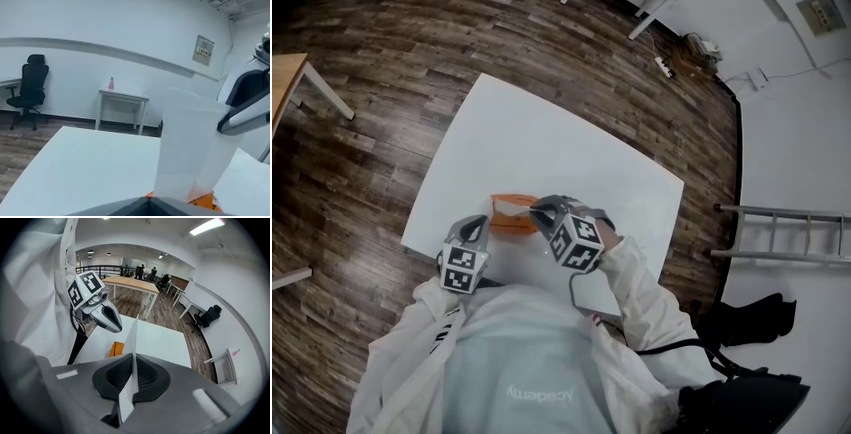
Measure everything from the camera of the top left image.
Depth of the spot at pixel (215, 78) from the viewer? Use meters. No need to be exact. 2.5
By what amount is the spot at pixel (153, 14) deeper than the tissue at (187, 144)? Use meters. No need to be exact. 2.0
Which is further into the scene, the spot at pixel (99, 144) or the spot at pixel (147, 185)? spot at pixel (99, 144)
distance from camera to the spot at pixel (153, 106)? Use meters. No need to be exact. 2.6
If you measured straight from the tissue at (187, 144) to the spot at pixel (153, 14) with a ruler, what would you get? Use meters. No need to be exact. 2.6
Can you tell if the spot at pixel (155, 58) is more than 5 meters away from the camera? No
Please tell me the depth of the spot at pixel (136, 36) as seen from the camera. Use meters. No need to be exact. 2.2
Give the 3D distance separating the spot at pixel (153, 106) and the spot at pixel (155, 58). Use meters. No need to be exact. 0.9
